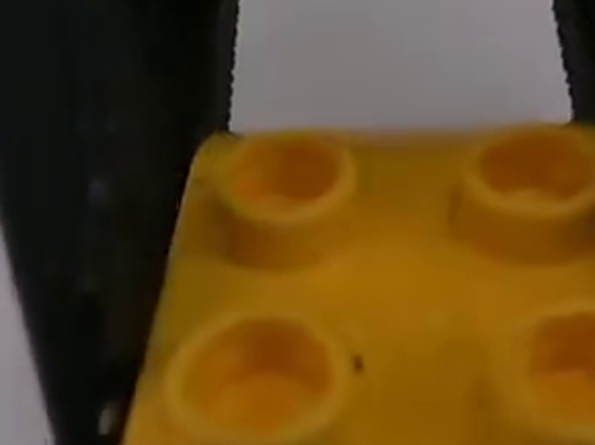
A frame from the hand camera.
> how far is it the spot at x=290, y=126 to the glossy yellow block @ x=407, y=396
About 0.118 metres.
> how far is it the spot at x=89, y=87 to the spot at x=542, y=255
About 0.032 metres.
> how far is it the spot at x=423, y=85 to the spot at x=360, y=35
About 0.022 metres.
